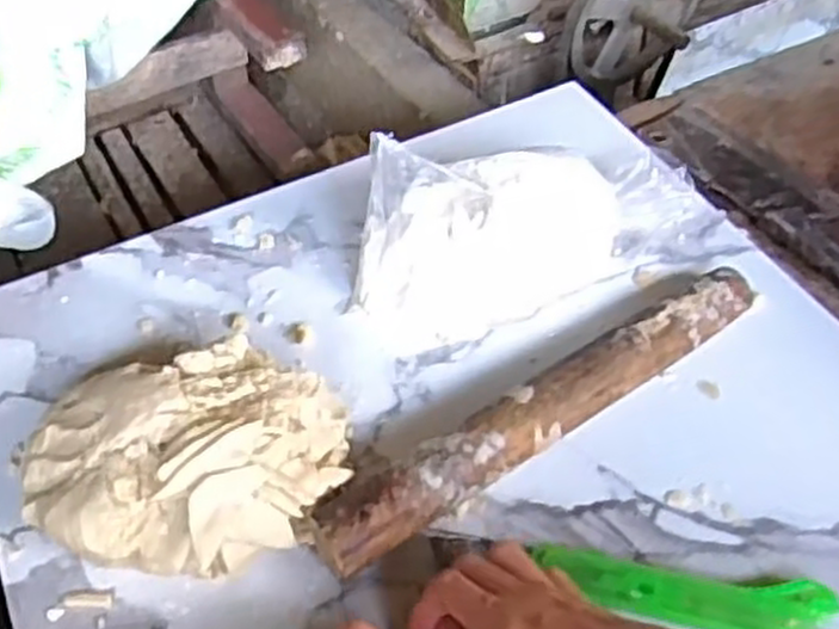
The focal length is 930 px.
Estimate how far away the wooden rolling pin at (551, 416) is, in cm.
51.4
